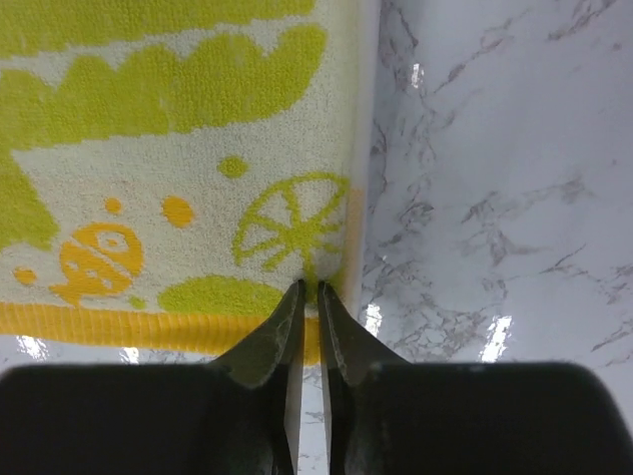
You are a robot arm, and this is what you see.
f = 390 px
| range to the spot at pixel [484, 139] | 12 cm. |
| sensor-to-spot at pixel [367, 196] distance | 13 cm. |
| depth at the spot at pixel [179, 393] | 4 cm. |
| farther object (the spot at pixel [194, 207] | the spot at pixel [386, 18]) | The spot at pixel [194, 207]. |
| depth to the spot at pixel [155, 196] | 13 cm. |
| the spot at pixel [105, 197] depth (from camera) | 14 cm. |
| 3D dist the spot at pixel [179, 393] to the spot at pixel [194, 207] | 10 cm. |
